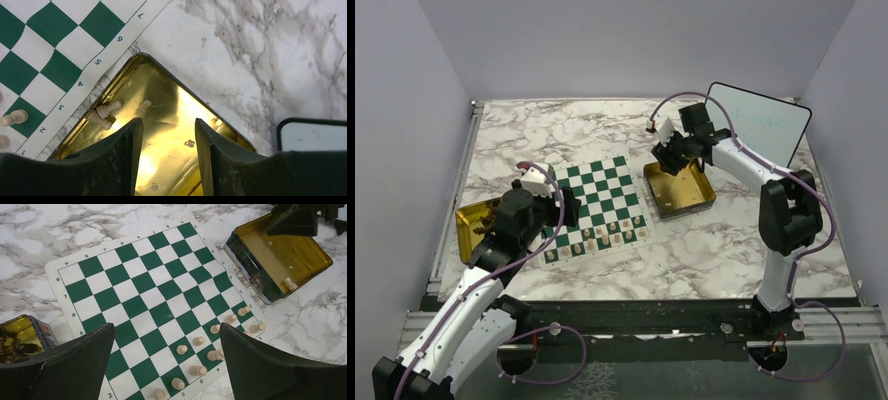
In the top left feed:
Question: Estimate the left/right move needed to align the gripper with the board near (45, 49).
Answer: left by 14.1 centimetres

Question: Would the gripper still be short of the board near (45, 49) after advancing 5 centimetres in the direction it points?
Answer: yes

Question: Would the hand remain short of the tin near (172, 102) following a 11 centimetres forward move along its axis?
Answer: no

